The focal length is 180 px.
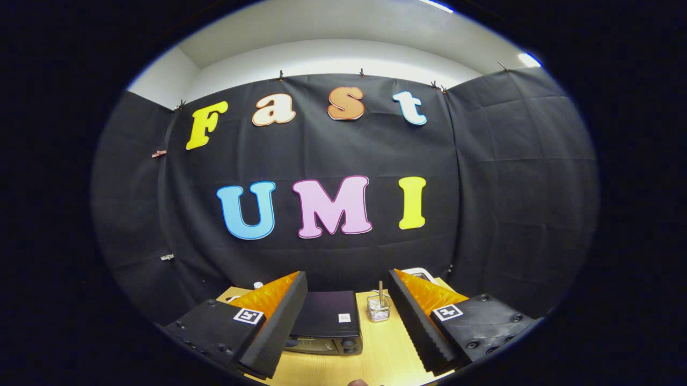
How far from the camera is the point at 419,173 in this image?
0.909 metres

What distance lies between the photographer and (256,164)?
800 mm

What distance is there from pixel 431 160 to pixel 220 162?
47.20 inches

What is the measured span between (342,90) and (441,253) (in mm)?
1284

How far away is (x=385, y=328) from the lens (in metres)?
0.430

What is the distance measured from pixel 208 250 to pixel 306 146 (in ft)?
2.941

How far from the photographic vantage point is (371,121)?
87.4 centimetres

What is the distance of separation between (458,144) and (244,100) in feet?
4.599

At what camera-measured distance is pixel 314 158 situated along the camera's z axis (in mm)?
840

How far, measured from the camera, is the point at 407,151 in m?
0.901

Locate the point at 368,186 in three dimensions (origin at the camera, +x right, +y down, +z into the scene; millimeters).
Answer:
(101, -76, 872)

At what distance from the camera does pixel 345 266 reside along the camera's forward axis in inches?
33.87

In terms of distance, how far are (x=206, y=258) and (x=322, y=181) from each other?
0.894 meters

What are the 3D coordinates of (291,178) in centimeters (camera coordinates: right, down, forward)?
(-27.8, -12.3, 82.8)

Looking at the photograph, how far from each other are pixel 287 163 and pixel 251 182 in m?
0.219

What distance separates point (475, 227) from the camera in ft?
2.790

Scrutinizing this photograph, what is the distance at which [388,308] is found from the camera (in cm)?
51.3

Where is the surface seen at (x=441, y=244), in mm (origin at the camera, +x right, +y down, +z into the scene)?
(569, 309, 938)
